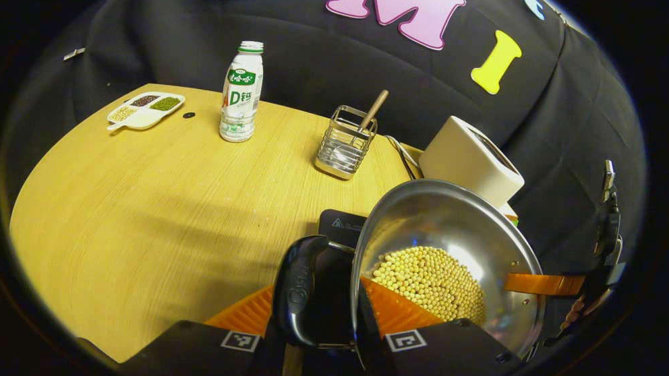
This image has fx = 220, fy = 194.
Q1. Check whether the distance from the camera to pixel column 295, row 44 is below 64 centimeters. True or false?
A1. True.

Q2. Depth to the drink bottle, please. Report lengths in centimetres.
A2. 28.3

